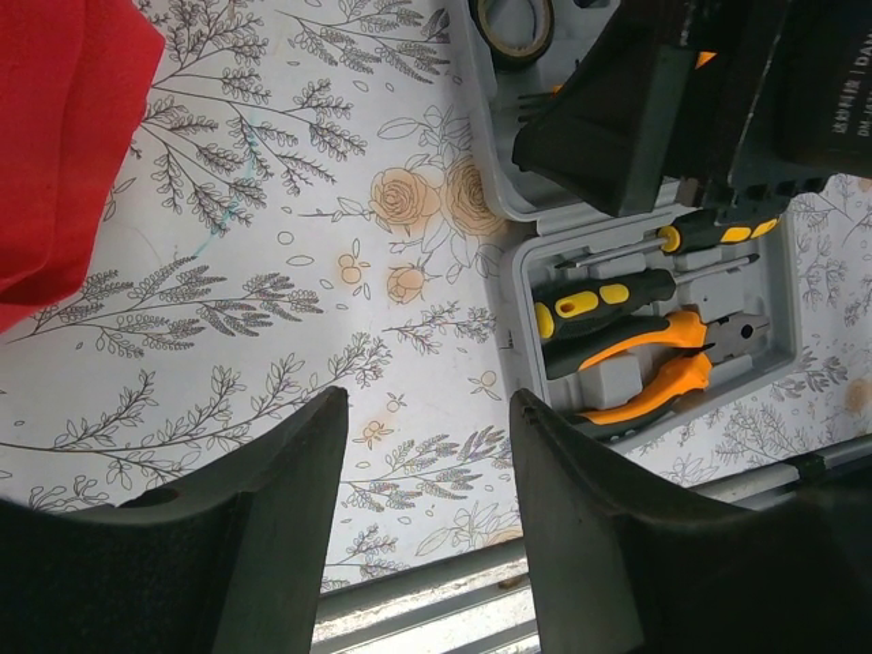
[INFO] gripper tip distance to the orange-and-black pliers: 231 mm.
[INFO] fingertip distance (the black tape roll): 172 mm.
[INFO] jaw tip to the black-yellow screwdriver seen at column 574, row 309 distance: 127 mm.
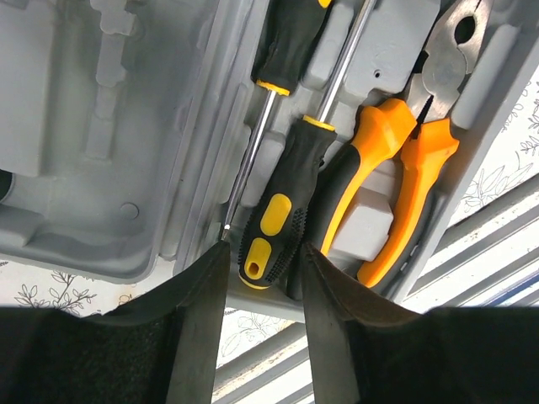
[INFO] gripper tip distance to the pliers: 84 mm.
[INFO] fingertip distance (the black-yellow screwdriver seen at column 275, row 226): 12 mm.
